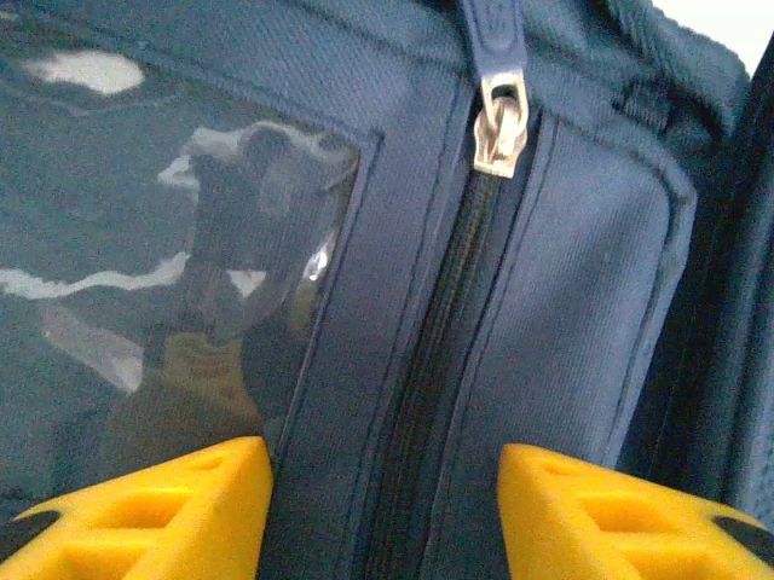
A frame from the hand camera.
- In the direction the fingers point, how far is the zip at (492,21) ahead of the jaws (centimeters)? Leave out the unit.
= 3.0
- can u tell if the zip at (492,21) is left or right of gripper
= right
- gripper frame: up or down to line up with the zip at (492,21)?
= up
